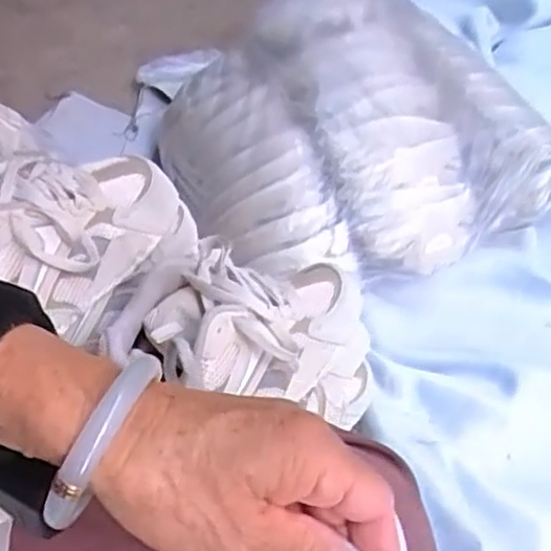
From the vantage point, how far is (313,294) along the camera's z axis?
1.809 feet

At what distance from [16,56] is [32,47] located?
0.041 meters

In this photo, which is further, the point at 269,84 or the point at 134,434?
the point at 269,84

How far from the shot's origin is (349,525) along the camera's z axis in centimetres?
26.0

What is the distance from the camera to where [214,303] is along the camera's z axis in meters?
0.476

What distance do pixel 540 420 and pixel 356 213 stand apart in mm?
294

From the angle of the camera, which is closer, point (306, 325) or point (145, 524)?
point (145, 524)

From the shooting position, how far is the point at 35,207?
49.1cm

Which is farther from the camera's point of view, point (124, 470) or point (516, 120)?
point (516, 120)

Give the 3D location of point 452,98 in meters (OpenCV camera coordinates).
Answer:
(0.206, -0.205, 0.852)

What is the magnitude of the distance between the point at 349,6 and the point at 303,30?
0.231 ft

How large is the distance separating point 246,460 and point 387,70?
0.685 metres

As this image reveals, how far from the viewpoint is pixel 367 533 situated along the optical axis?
257 mm

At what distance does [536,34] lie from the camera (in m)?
1.117

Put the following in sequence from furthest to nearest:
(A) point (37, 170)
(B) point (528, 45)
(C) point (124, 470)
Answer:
(B) point (528, 45) → (A) point (37, 170) → (C) point (124, 470)

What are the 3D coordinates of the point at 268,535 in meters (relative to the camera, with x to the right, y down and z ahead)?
(-0.002, 0.087, 0.231)

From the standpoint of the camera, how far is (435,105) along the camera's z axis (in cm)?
85.9

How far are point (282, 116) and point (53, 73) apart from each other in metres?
0.545

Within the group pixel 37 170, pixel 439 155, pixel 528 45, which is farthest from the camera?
pixel 528 45

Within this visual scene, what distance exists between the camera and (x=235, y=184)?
2.666 ft

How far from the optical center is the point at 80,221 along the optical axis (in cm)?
52.0

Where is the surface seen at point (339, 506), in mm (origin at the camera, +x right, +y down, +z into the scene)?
(23, 83, 248)

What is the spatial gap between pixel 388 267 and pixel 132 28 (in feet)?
2.289
